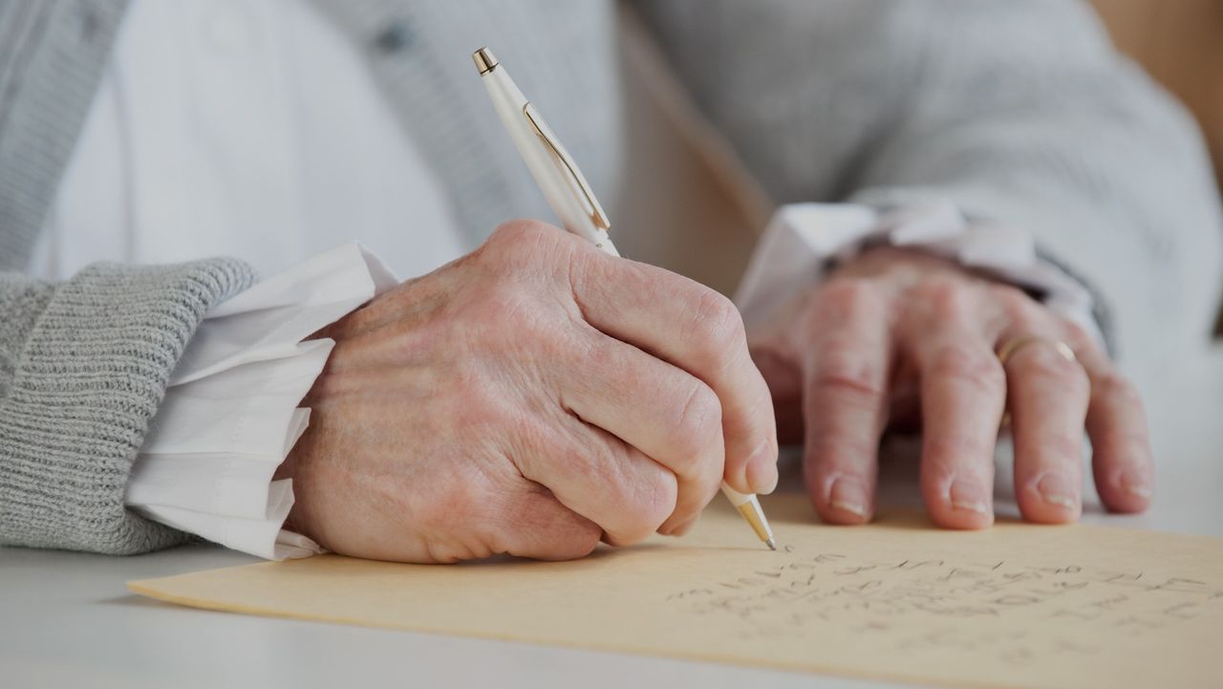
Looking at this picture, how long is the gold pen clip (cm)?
~3 centimeters
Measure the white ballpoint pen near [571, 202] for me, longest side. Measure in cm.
~13 centimeters
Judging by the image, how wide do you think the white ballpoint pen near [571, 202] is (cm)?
~1 centimeter
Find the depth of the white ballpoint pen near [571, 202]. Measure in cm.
~37 centimeters
